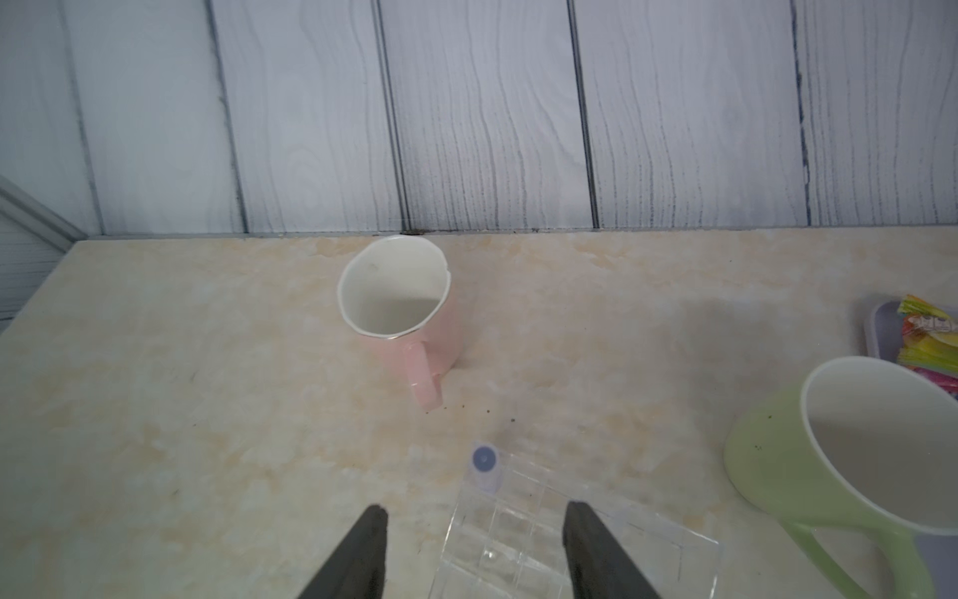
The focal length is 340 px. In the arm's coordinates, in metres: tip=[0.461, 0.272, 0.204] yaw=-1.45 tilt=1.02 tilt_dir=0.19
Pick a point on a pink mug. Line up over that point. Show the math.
Pink mug: at (394, 290)
Where the gripper would land: (503, 529)
Offset right in the picture ≈ -0.079 m
Offset up in the picture ≈ 0.154 m
Picture right, in the arm's axes = (cos(yaw), sin(yaw)) = (cos(-1.45), sin(-1.45)) = (0.121, -0.993)
Picture up, in the arm's axes = (-sin(yaw), cos(yaw)) = (0.993, 0.121)
Move = offset right × picture right + offset up × picture up = -0.079 × (0.121, -0.993) + 0.154 × (0.993, 0.121) = (0.143, 0.097) m
New position = tip + move = (0.461, 0.272) + (0.143, 0.097) = (0.604, 0.369) m
Length of the move = √(0.143² + 0.097²) = 0.173 m
Lined up before the move (within 0.02 m)? 0.173 ≥ 0.02, so no
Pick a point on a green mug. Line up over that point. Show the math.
Green mug: at (863, 448)
Where the gripper would land: (503, 529)
Offset right in the picture ≈ 0.232 m
Offset up in the picture ≈ 0.042 m
Picture right, in the arm's axes = (cos(yaw), sin(yaw)) = (cos(-1.45), sin(-1.45)) = (0.121, -0.993)
Picture up, in the arm's axes = (-sin(yaw), cos(yaw)) = (0.993, 0.121)
Move = offset right × picture right + offset up × picture up = 0.232 × (0.121, -0.993) + 0.042 × (0.993, 0.121) = (0.070, -0.225) m
New position = tip + move = (0.461, 0.272) + (0.070, -0.225) = (0.531, 0.047) m
Length of the move = √(0.070² + (-0.225)²) = 0.236 m
Lined up before the move (within 0.02 m)? 0.236 ≥ 0.02, so no
